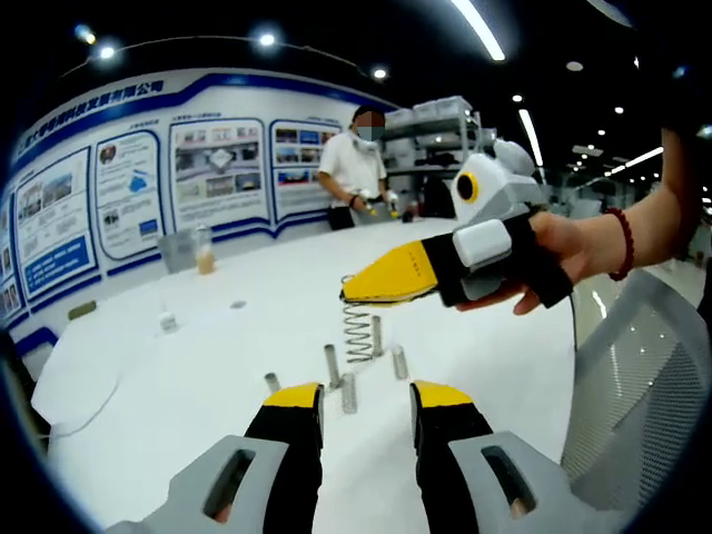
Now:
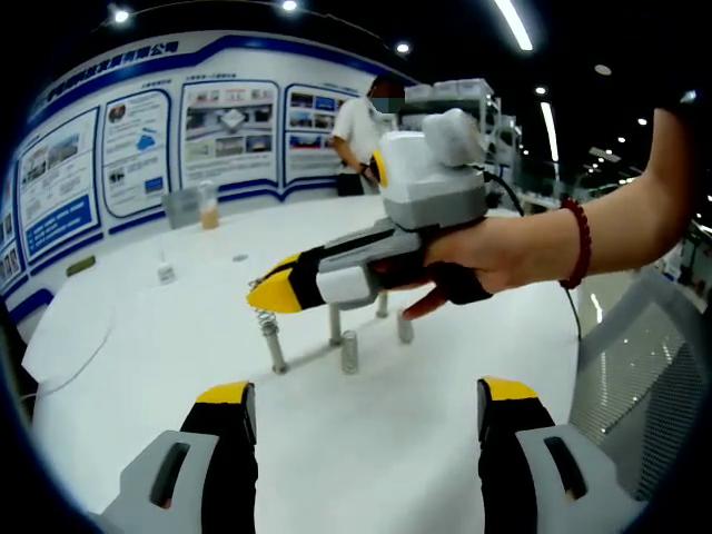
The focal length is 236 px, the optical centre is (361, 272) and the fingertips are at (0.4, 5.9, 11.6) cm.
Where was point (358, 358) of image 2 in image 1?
[356, 398]
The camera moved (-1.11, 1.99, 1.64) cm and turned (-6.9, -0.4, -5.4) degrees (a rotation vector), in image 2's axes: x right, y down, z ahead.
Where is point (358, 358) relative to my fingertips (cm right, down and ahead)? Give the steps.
Match in image 1: (356, 398)
Lens distortion: small
Corrected for the turn = (356, 398) rotated by (6.9, 0.4, 5.4) degrees = (348, 363)
Shift in x = 348 - 358 = -10 px
Pixels from centre = 348 - 361 = -13 px
Depth = (focal length * move right - pixels from centre * move ahead) / shift = (236 * (-1.11) - (-13) * 1.64) / (-10) = (-261.96 - (-21.32)) / (-10) = -240.64 / (-10) = 24.1 cm
Right of the camera ≈ -0.4 cm
Down from the camera ≈ 9.1 cm
From the fingertips = (right, down, depth) - fingertips = (-0.4, 9.1, 24.1) - (0.4, 5.9, 11.6) = (-0.8, 3.2, 12.5) cm
Between the fingers? no
